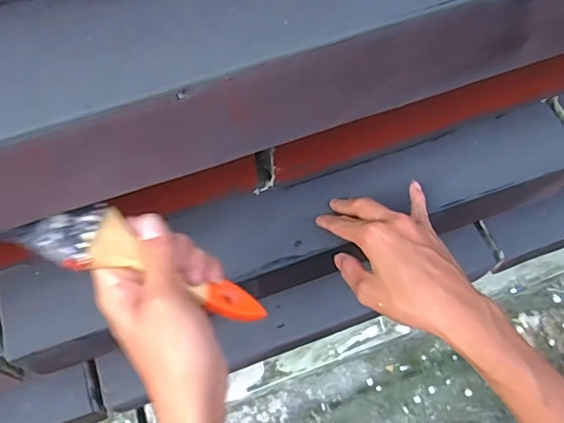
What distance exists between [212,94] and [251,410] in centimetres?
134.9

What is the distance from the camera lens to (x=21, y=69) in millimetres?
255

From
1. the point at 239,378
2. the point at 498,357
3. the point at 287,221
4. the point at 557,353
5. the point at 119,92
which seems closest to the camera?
the point at 119,92

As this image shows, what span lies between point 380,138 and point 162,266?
299 mm

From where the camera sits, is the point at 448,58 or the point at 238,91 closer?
the point at 238,91

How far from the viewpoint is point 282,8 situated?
10.53 inches

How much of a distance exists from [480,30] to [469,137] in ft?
0.91

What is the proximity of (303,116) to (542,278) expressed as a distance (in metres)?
0.99

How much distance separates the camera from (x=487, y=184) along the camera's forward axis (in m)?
0.54

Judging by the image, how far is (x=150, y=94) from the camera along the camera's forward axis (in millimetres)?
249

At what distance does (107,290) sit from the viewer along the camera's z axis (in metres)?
0.32

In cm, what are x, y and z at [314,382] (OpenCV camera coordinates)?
(9.3, 48.9, 149.6)

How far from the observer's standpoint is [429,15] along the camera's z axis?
26.7 cm

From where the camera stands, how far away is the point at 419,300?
406 mm

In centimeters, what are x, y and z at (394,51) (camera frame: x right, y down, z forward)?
(6.0, -8.5, 27.9)

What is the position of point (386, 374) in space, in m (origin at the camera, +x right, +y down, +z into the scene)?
(0.303, 0.474, 1.521)

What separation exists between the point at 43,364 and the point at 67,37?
1.225 feet

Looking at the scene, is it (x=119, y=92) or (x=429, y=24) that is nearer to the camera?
(x=119, y=92)

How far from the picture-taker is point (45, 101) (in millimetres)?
245

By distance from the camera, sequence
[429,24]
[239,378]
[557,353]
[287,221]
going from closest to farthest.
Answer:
1. [429,24]
2. [287,221]
3. [239,378]
4. [557,353]

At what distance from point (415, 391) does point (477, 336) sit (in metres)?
1.22

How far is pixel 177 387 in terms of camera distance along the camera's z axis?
0.30 metres

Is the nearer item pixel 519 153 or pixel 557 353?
pixel 519 153
